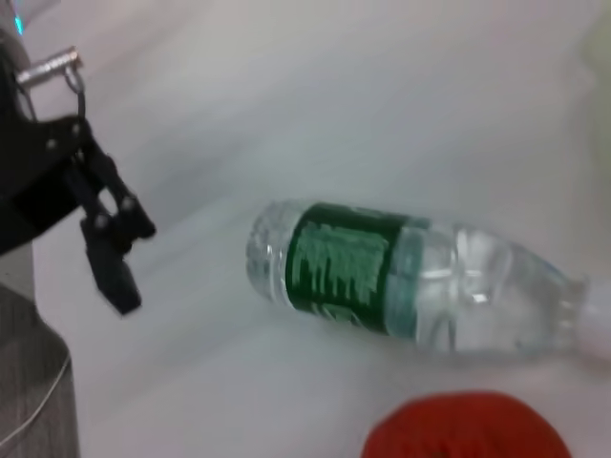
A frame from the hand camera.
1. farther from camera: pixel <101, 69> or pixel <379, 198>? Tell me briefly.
Pixel <101, 69> lies farther out.
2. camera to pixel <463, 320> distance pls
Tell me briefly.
Close to 247 mm.
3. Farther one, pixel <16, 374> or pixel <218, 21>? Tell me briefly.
I'd go with pixel <16, 374>.
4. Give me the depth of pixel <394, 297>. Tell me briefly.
256 mm or so.
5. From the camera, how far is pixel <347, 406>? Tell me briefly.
About 290 mm.
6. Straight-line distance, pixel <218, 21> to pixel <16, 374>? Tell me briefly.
Somewhere around 1209 mm.
